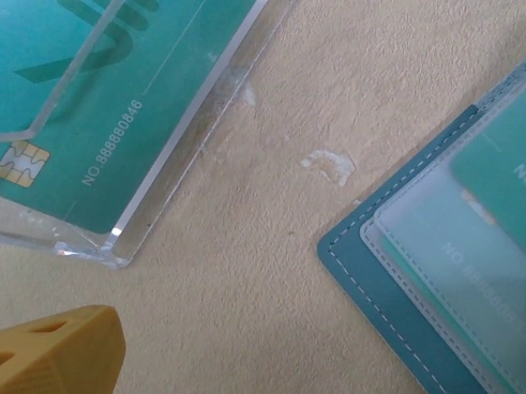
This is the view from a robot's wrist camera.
Q1. If you had to point to where the wallet located at (411, 309) is, would you point right or left of centre?
A1. right

Q2. In this frame rotated by 180 degrees, is the wallet located at (411, 309) to the right or left of the cased card located at (102, 52)?
A2. left

